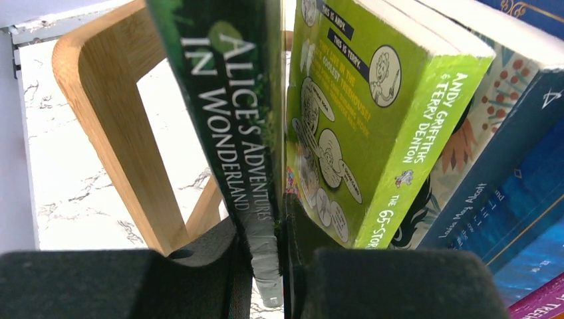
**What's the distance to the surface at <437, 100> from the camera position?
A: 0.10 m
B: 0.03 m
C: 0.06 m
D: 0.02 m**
A: 0.10 m

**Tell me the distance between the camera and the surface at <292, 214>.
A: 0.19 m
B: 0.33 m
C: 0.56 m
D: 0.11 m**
D: 0.11 m

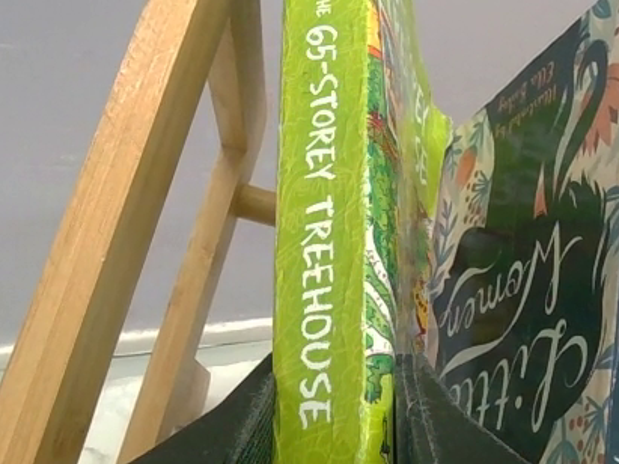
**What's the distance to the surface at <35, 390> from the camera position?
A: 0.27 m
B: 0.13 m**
B: 0.13 m

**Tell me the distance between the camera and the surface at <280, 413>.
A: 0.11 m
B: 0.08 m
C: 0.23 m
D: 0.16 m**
A: 0.11 m

